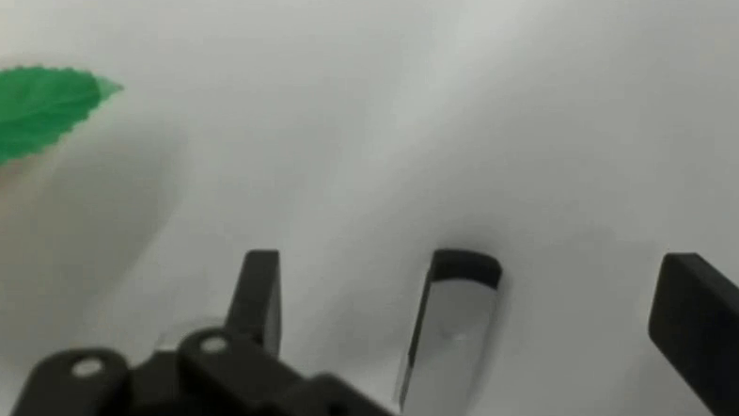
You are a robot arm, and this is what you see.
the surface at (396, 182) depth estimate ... 6.7 inches
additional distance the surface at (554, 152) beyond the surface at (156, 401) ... 2.5 inches
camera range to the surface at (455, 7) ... 6.1 inches
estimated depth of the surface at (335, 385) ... 3.7 inches
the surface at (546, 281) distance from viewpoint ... 7.2 inches
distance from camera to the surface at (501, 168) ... 6.7 inches
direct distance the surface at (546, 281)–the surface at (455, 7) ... 3.0 inches
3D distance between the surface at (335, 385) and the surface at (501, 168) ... 3.6 inches
